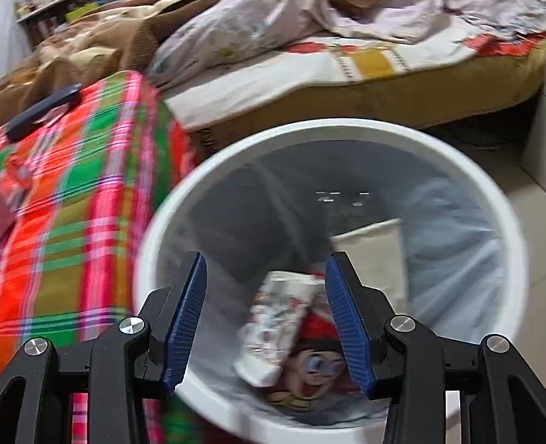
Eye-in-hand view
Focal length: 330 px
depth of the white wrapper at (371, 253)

23.5 cm

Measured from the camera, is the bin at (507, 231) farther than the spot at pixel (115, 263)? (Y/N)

N

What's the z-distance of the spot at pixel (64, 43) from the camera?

94.7 cm

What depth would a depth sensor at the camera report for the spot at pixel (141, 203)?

28.0 cm

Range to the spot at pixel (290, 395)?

22.2 cm

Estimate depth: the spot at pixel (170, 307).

9.0 cm

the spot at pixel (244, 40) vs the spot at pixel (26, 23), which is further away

The spot at pixel (26, 23)

